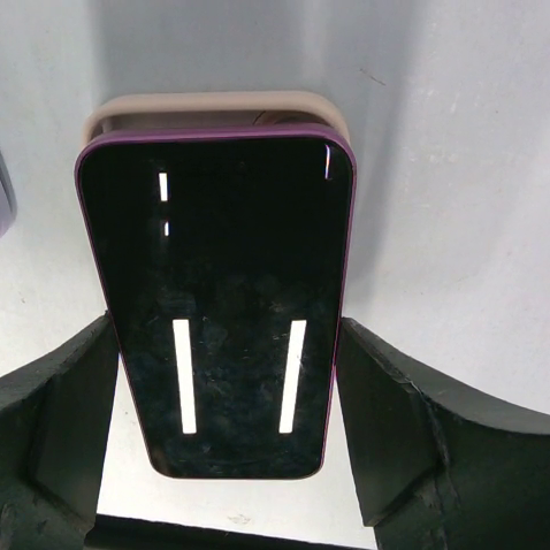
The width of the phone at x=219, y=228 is 0.069 meters.
